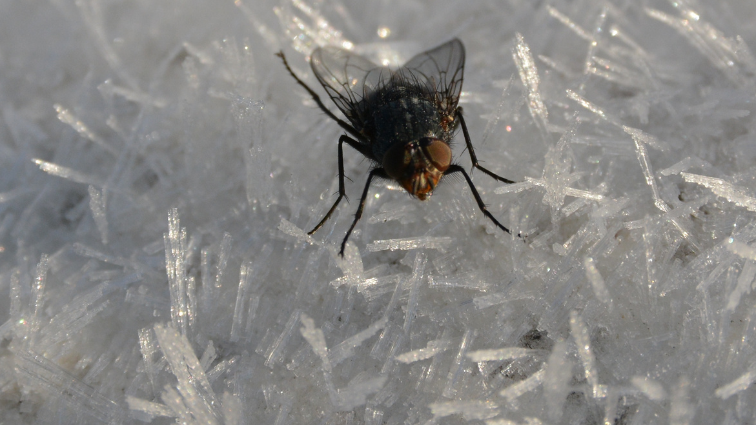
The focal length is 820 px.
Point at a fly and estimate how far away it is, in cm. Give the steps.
Position in the image: (396, 119)
Edge pixels: (317, 48), (507, 227)
Size in the image = √((507 − 317)² + (227 − 48)²) = 261 px
True size ≈ 1.4 cm
Depth = focal length × true size ÷ size in the image = 820 × 1.4 ÷ 261 = 4.4 cm
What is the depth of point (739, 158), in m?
0.041
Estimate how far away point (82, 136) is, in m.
0.046
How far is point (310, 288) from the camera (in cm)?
3.9
